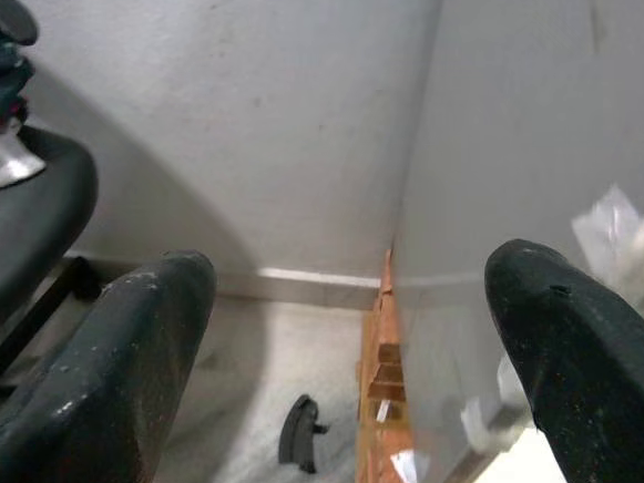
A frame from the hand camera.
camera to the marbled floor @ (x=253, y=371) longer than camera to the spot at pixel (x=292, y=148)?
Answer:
Yes.
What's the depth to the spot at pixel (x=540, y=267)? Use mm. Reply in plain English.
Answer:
Close to 85 mm.
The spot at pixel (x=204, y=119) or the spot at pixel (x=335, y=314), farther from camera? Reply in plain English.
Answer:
The spot at pixel (x=335, y=314) is the more distant one.
